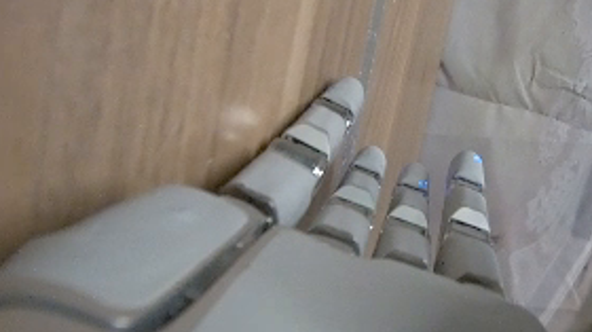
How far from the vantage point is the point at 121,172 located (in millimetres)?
105

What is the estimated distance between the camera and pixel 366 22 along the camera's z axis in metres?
0.215

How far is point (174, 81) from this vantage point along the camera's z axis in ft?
0.365

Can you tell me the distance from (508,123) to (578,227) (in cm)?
11.9

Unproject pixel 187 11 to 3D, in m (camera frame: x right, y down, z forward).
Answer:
(-0.021, -0.030, 0.108)

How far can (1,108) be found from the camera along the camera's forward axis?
0.266 feet

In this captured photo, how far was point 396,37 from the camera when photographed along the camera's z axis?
27.0cm

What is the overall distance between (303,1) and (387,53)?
116mm

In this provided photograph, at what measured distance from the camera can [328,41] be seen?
180 mm

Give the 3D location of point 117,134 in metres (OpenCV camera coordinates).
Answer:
(-0.031, -0.006, 0.101)

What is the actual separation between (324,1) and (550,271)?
1.271ft

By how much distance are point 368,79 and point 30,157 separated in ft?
0.572

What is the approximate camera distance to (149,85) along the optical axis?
4.13 inches

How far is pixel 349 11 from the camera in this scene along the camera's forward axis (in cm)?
19.1

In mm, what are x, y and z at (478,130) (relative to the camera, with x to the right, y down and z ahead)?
(185, -34, 449)

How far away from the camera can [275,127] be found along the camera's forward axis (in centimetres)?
15.6

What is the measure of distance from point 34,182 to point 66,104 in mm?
12
